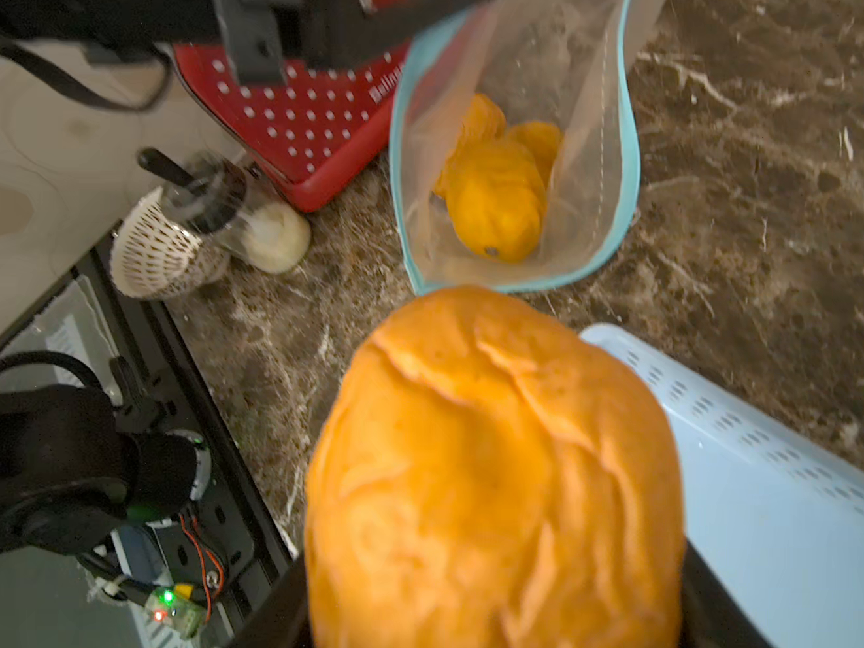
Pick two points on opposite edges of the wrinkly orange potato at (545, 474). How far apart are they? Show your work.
Real span ≈ 6.2 cm
Edges: (307, 474), (681, 474)
Apparent span = 681 − 307 = 374 px
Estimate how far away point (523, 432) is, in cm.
6.8
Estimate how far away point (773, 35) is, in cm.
38.6
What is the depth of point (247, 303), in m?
0.43
